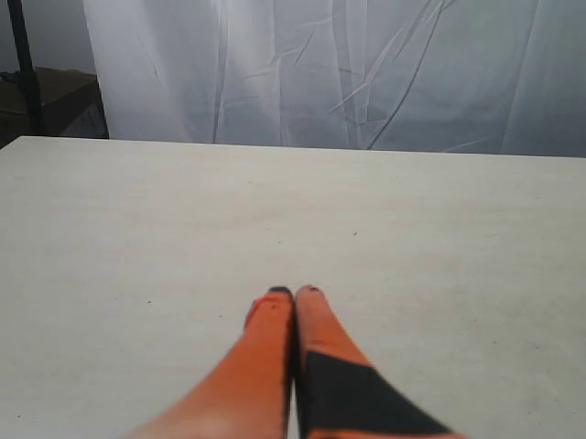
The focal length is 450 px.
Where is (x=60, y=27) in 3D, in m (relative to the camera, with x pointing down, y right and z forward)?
(-0.331, -0.444, 0.878)

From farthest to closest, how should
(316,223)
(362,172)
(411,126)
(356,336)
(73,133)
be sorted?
(73,133) → (411,126) → (362,172) → (316,223) → (356,336)

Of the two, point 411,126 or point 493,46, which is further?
point 411,126

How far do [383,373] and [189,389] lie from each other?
0.137 meters

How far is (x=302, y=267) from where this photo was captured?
1.415ft

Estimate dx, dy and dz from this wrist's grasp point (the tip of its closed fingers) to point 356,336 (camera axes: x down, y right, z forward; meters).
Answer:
(0.076, 0.050, 0.239)

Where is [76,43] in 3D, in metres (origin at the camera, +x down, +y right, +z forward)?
(-0.307, -0.422, 0.894)

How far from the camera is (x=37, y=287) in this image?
15.61 inches

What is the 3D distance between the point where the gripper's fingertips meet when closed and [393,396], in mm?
50

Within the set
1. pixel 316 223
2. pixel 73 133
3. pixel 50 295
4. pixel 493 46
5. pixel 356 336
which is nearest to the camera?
pixel 356 336

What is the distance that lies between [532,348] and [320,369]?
342 millimetres

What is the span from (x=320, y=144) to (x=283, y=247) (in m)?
0.411

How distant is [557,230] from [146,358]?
1.461 ft

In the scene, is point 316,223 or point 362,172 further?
point 362,172

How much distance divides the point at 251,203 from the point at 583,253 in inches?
14.10

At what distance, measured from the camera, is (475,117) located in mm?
796

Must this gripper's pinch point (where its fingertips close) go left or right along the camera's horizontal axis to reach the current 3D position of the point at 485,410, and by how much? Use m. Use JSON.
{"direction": "right", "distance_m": 0.129}

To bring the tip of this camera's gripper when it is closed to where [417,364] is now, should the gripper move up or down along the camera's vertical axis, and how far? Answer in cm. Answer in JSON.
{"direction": "down", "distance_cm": 9.1}

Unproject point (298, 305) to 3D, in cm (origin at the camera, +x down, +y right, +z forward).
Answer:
(2.5, 0.2, 10.4)

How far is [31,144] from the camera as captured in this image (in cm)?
65.8

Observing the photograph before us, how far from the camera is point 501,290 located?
1.359ft

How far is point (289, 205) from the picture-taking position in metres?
0.532

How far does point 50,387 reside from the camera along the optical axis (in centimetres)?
31.1

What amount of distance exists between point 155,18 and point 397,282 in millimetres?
566

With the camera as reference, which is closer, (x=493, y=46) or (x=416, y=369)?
(x=416, y=369)

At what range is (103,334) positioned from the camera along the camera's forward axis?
353mm

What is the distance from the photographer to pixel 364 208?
0.532 meters
